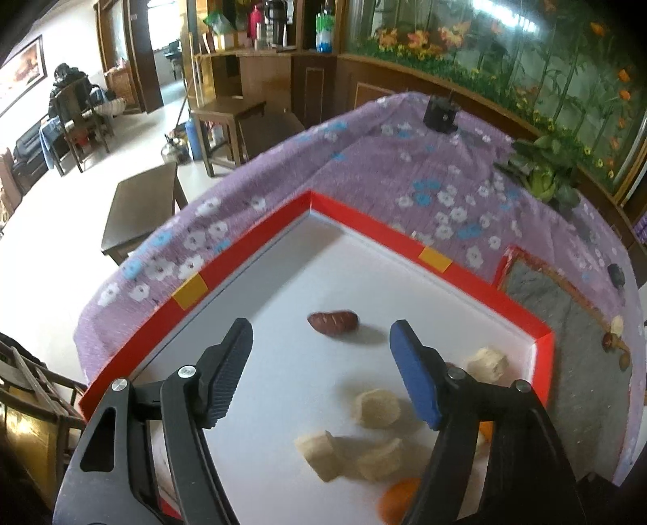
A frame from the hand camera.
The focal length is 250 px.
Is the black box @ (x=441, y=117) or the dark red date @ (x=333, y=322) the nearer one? dark red date
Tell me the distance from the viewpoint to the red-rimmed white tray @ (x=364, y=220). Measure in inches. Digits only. 8.0
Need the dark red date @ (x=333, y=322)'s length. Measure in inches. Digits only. 1.3
